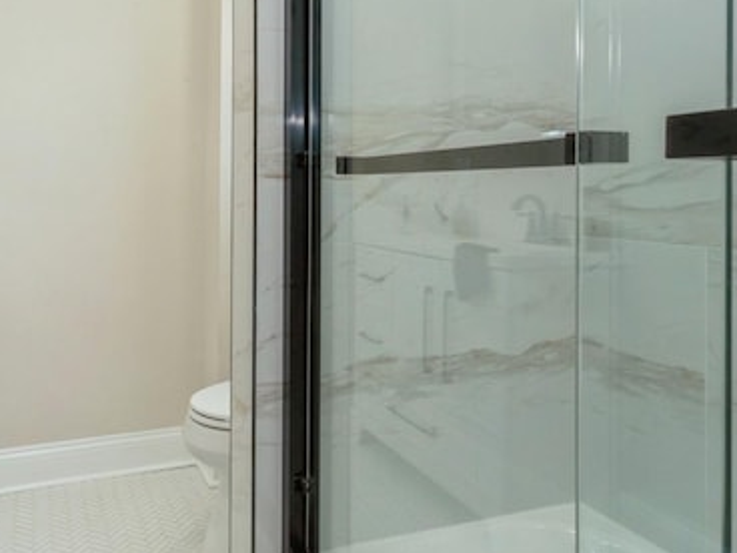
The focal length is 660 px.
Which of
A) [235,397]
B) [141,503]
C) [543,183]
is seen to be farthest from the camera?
[141,503]

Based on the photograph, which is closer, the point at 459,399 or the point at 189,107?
the point at 459,399

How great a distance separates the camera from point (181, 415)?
108 inches

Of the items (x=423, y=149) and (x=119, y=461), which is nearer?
(x=423, y=149)

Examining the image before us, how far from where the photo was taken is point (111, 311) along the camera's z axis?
2.58m

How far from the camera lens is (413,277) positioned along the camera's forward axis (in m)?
1.21

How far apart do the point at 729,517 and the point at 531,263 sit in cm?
44

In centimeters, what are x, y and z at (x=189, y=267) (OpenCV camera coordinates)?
(-75, -4, 270)

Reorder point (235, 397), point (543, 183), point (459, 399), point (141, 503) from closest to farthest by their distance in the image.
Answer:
point (543, 183) < point (459, 399) < point (235, 397) < point (141, 503)

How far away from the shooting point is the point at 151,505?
2371 mm

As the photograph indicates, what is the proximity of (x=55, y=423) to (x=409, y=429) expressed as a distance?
1.84 metres

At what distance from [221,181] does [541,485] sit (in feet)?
5.87

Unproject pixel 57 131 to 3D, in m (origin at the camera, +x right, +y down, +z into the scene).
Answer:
(-1.21, -0.56, 2.40)

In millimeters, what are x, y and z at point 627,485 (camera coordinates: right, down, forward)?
(331, 269, 936)

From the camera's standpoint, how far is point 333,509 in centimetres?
131

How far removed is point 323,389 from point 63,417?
168 centimetres

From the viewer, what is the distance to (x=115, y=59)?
2465mm

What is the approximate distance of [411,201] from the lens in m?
1.18

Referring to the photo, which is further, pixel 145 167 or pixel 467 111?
pixel 145 167

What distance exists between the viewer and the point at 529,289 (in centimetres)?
106

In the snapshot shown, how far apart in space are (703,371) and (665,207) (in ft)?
0.78

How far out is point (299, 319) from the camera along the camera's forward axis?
1275 mm

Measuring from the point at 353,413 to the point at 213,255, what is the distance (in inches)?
59.5
